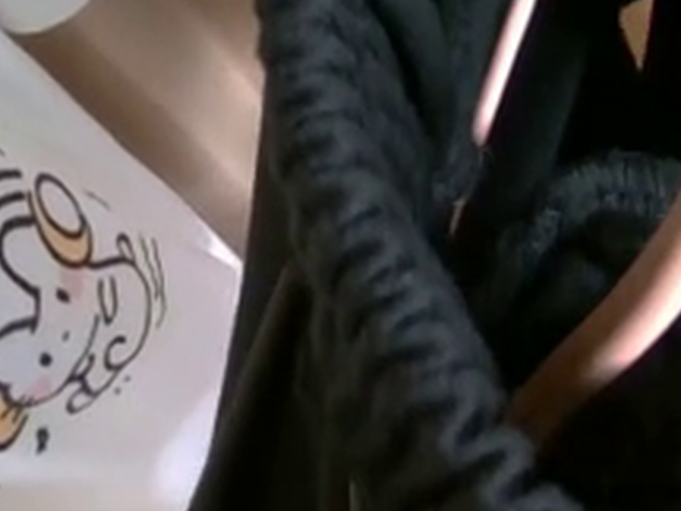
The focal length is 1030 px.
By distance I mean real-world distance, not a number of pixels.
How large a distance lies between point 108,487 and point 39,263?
186 mm

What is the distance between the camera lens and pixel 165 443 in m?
0.74

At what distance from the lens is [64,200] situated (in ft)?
1.90

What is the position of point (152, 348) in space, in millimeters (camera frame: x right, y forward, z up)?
(-123, 672, -62)

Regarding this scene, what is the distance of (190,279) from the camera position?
0.73 metres

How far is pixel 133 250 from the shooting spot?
0.64 meters

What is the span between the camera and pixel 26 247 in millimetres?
535

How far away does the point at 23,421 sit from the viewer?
563 mm

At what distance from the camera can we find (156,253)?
2.236 feet

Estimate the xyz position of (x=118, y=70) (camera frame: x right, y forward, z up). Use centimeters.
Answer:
(-15.5, 72.6, 12.7)

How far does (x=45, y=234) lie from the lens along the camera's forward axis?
552 mm

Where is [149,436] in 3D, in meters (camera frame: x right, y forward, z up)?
(-0.134, 0.717, -0.128)

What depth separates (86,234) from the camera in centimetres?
59.7

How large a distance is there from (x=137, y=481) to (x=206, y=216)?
0.30 m
